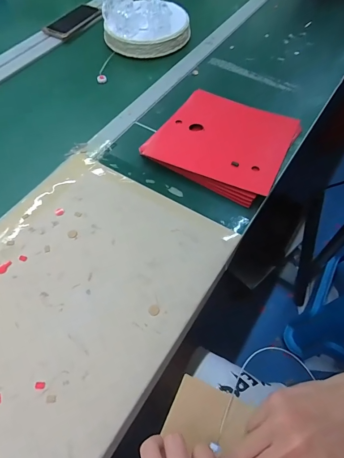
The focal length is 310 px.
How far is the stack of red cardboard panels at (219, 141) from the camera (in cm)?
56.3
